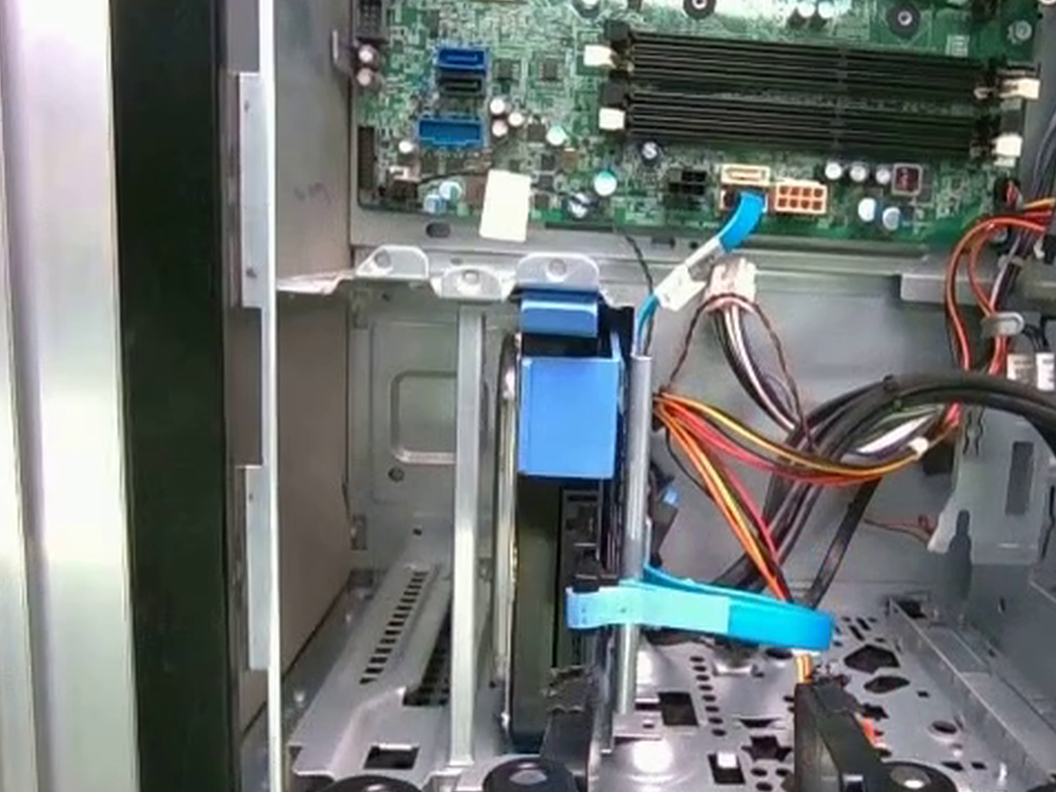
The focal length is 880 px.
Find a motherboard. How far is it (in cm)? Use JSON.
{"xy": [646, 32], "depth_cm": 30.9}
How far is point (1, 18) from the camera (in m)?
0.32
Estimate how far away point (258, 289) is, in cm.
17.3
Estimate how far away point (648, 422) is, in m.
0.20
